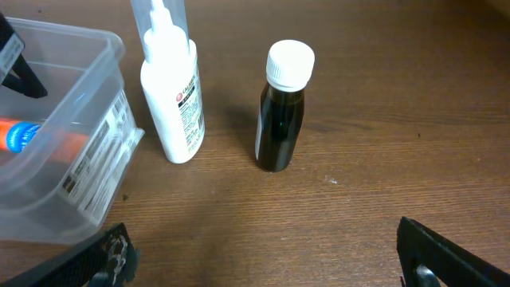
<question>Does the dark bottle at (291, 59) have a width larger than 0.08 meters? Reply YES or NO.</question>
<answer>NO</answer>
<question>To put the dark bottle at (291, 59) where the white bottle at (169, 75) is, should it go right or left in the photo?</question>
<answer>left</answer>
